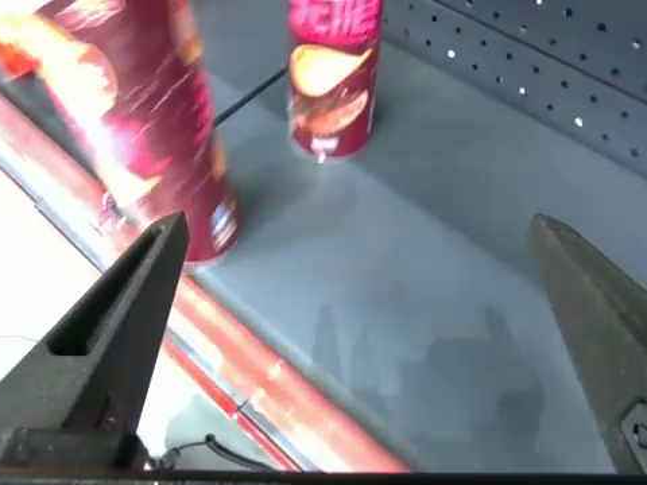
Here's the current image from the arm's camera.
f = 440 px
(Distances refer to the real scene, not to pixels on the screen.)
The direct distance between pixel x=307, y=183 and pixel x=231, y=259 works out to 8.6 cm.
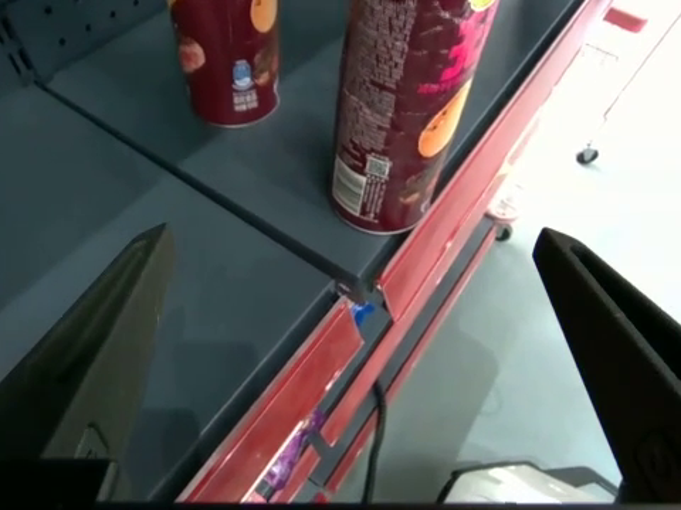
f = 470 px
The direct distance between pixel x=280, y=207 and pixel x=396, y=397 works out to 91.1 cm.
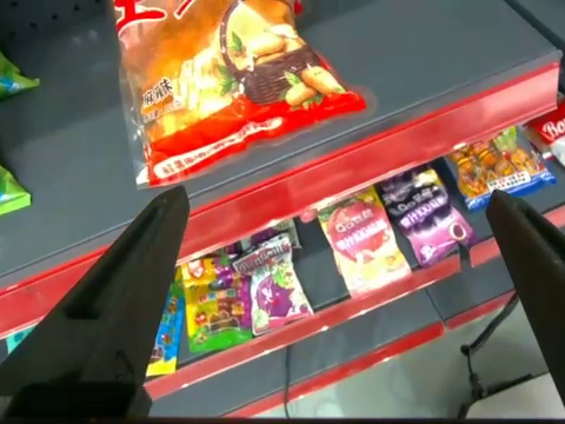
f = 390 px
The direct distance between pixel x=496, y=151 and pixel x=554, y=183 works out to 11.2 cm.
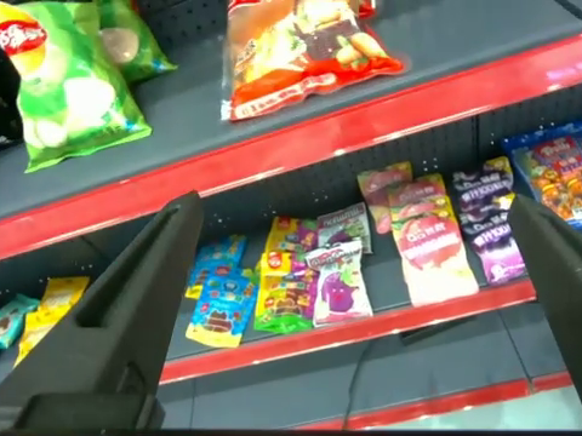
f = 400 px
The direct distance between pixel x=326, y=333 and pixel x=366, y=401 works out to 34.9 cm.
